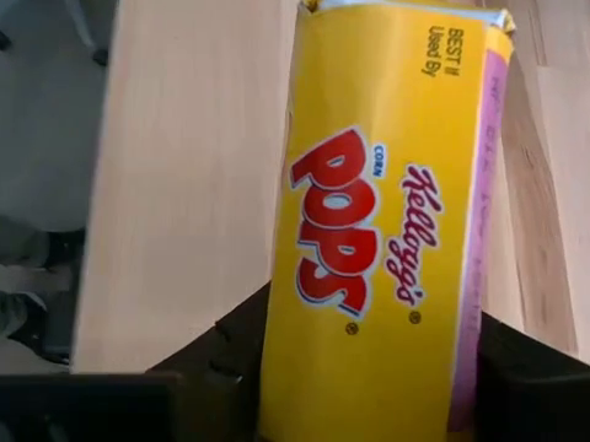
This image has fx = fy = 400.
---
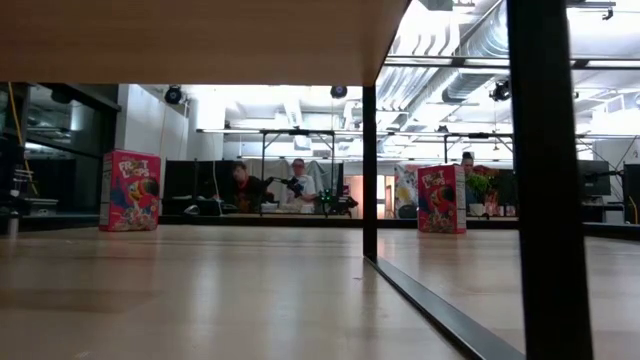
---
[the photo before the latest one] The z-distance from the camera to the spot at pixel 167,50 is 0.254 m.
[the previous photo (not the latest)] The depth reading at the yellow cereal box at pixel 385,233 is 0.064 m.
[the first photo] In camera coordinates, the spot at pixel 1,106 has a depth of 1.428 m.
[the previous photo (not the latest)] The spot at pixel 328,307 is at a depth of 0.064 m.
